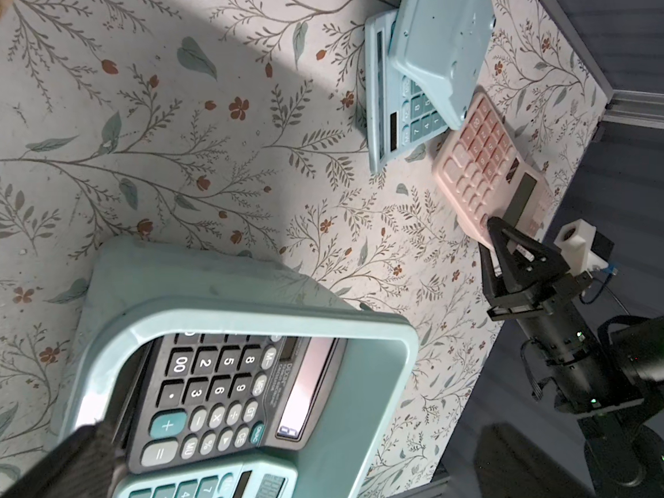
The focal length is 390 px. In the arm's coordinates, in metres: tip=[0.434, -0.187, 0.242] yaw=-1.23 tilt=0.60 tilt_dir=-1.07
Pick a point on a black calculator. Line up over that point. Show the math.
Black calculator: at (234, 393)
Going straight down, the gripper lands at: (179, 293)
Error right in the image ≈ 0.045 m
Error up in the image ≈ -0.117 m
Image right, in the arm's axes = (cos(yaw), sin(yaw)) = (cos(-1.23), sin(-1.23)) = (0.334, -0.942)
Image up, in the arm's axes = (-sin(yaw), cos(yaw)) = (0.942, 0.334)
Move = error right · image right + error up · image up = 0.045 · (0.334, -0.942) + (-0.117) · (0.942, 0.334) = (-0.095, -0.081) m
New position = tip + move = (0.434, -0.187) + (-0.095, -0.081) = (0.339, -0.268) m
Length of the move = √((-0.095)² + (-0.081)²) = 0.125 m
Lined up already (within 0.02 m)? 0.125 ≥ 0.02, so no
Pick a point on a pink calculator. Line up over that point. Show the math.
Pink calculator: at (487, 179)
Going straight down, the gripper lands at: (179, 293)
Error right in the image ≈ 0.403 m
Error up in the image ≈ -0.044 m, ignoring height (the point only appears above the landing spot because of the viewpoint)
Image right, in the arm's axes = (cos(yaw), sin(yaw)) = (cos(-1.23), sin(-1.23)) = (0.334, -0.942)
Image up, in the arm's axes = (-sin(yaw), cos(yaw)) = (0.942, 0.334)
Move = error right · image right + error up · image up = 0.403 · (0.334, -0.942) + (-0.044) · (0.942, 0.334) = (0.093, -0.394) m
New position = tip + move = (0.434, -0.187) + (0.093, -0.394) = (0.527, -0.581) m
Length of the move = √(0.093² + (-0.394)²) = 0.405 m
Lined up already (within 0.02 m)? 0.405 ≥ 0.02, so no
